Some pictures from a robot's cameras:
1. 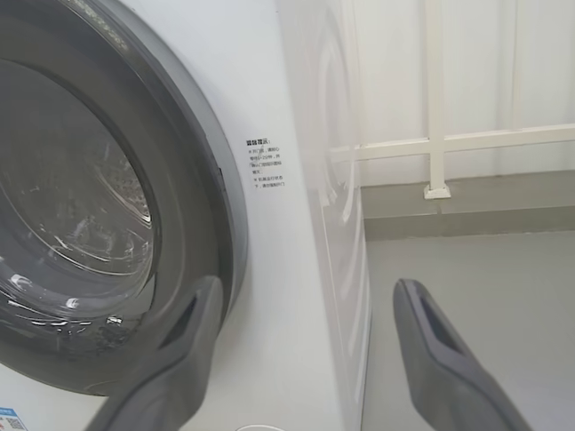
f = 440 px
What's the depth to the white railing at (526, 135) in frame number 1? It's 120.7 cm away.
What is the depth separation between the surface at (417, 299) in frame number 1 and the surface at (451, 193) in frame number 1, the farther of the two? 120.9 cm behind.
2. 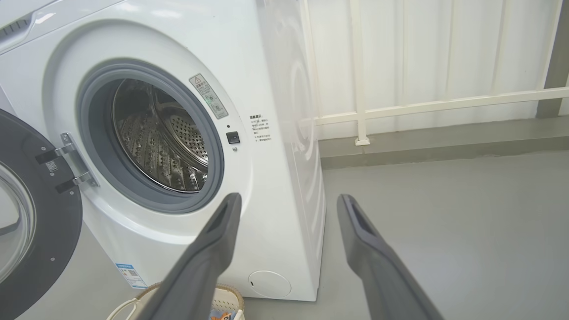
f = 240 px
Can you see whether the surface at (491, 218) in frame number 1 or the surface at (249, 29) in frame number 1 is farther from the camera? That would be the surface at (491, 218) in frame number 1.
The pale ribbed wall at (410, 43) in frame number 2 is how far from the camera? It's roughly 113.3 cm from the lens.
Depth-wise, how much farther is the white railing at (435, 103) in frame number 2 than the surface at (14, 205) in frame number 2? by 73.3 cm
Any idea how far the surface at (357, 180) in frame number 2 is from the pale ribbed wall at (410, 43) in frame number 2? roughly 65.8 cm
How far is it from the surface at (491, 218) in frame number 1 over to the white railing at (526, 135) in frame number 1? 24.9 cm or so.
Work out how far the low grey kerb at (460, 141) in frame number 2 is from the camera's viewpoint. I'd estimate 112.1 cm.
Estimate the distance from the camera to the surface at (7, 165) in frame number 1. That's 54.0 cm.
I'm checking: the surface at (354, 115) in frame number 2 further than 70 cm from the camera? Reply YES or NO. YES.
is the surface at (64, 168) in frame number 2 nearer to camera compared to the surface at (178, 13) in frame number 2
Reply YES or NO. NO.
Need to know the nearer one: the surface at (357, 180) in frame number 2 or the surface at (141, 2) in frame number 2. the surface at (141, 2) in frame number 2
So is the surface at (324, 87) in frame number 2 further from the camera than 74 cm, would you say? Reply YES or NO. YES.
